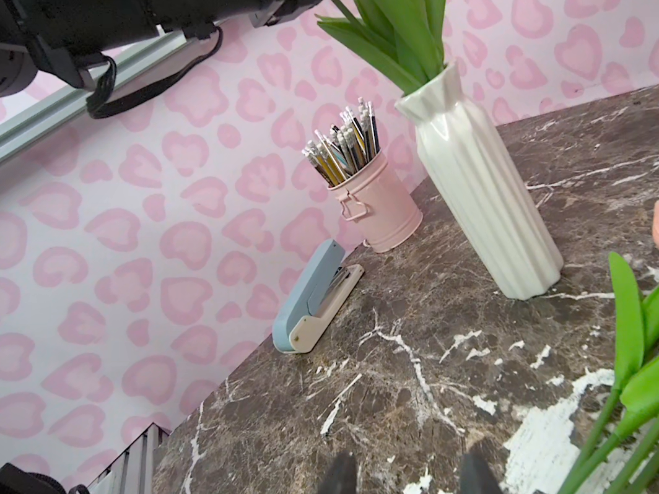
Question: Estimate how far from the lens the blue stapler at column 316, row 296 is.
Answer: approximately 21.3 in

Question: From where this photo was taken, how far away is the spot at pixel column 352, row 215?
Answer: approximately 23.0 in

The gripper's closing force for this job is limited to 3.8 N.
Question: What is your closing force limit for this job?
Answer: My closing force limit for this job is 3.8 N.

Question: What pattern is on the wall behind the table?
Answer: Pink heart-like shapes

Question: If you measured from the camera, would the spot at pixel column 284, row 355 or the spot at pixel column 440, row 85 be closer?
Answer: the spot at pixel column 440, row 85

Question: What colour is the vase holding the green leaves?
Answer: White

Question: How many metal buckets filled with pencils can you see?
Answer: There is one bucket filled with pencils.

